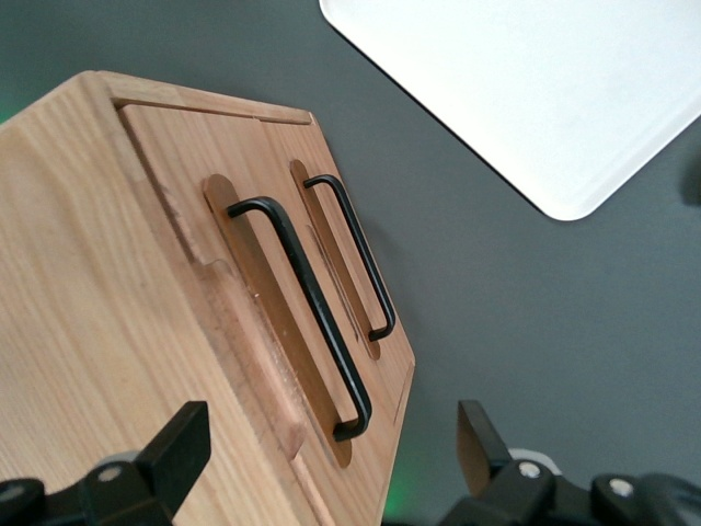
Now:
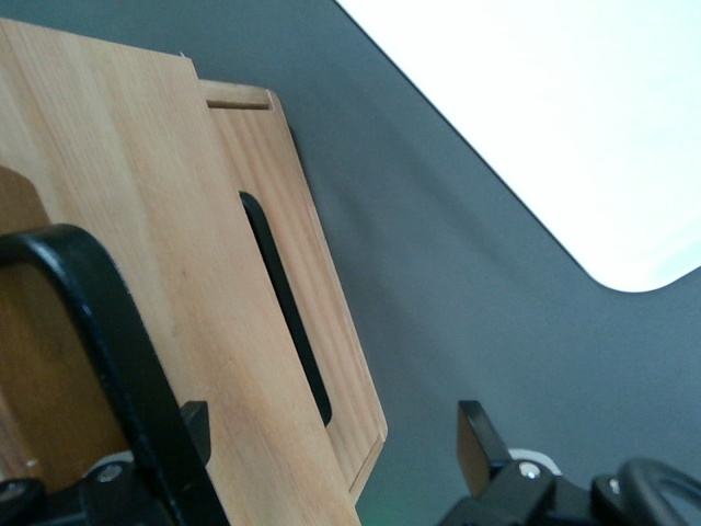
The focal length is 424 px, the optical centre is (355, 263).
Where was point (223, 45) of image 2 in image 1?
[268, 83]
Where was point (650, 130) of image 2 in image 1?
[567, 116]
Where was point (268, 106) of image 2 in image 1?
[310, 123]
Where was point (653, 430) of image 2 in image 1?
[599, 313]
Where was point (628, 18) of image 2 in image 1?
[545, 50]
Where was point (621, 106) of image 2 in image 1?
[549, 103]
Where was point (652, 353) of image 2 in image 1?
[590, 260]
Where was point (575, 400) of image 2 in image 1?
[547, 304]
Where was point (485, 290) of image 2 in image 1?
[478, 236]
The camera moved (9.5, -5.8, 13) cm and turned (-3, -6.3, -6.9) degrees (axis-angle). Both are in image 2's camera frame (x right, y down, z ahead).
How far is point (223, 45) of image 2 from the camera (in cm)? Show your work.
In image 1: (268, 83)
Lens distortion: small
Without the rotation = (268, 83) rotated by (3, 6.3, 6.9) degrees = (338, 52)
Parallax in x = 338 − 223 = 115 px
Pixels from centre = 338 − 355 = -17 px
Depth = (focal length × move right − pixels from centre × move ahead) / parallax = (424 × 9.5 − (-17) × 13) / 115 = (4028 − (-221)) / 115 = 4249 / 115 = 36.9 cm
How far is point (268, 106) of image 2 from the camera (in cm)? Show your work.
In image 1: (310, 123)
Lens distortion: small
Without the rotation = (310, 123) rotated by (3, 6.3, 6.9) degrees = (375, 97)
Parallax in x = 375 − 268 = 107 px
Pixels from centre = 375 − 355 = 20 px
Depth = (focal length × move right − pixels from centre × move ahead) / parallax = (424 × 9.5 − 20 × 13) / 107 = (4028 − 260) / 107 = 3768 / 107 = 35.2 cm
